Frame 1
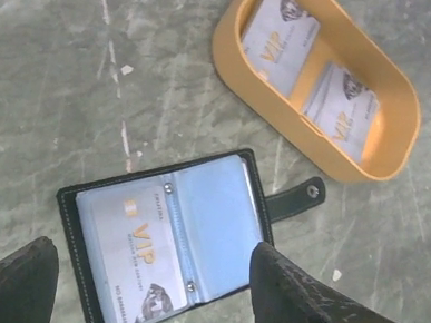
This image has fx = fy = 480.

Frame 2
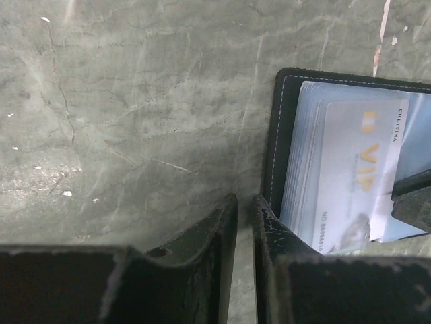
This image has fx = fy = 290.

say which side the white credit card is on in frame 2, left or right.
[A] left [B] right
B
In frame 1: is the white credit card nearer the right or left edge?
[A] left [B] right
A
